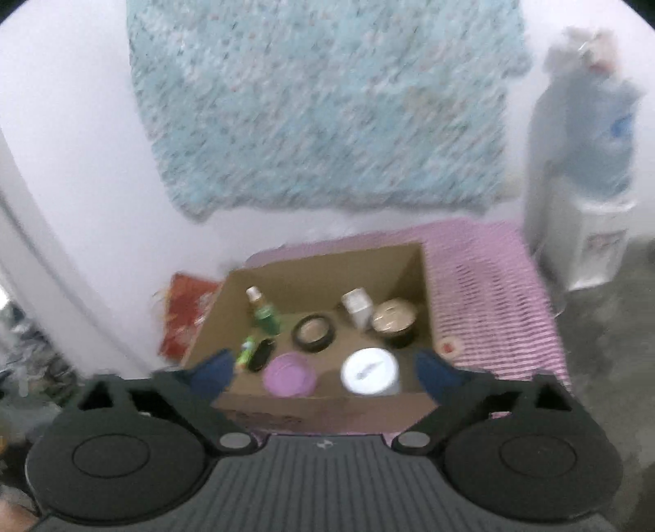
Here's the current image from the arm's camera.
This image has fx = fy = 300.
(1) When you look at this picture and think about how far things are from the camera, which would you say is nearer, the point at column 98, row 186 or the point at column 327, row 286?
Solution: The point at column 327, row 286 is nearer the lens.
(2) What is the distance between the point at column 98, row 186 and the point at column 193, row 183, measured point to point?
Solution: It comes to 0.382 metres.
(3) Quick one: depth of the point at column 354, row 46?
Solution: The point at column 354, row 46 sits about 0.645 metres away.
(4) Which one's nearer, the point at column 244, row 219 or the point at column 473, row 315?
Solution: Going with the point at column 473, row 315.
(5) How far away does the point at column 193, row 183 sit from the point where this was shot?
Solution: The depth is 1.019 metres.
(6) how far away is the point at column 512, row 213 from the camera in this shot
Solution: 0.889 metres.
(7) In three-dimensional space, how far apart are the point at column 512, row 213 and the point at column 473, row 315?
Solution: It comes to 0.743 metres.
(8) Distance between the point at column 327, row 286 and the point at column 244, row 219 please
Solution: About 0.846 metres, straight-line.
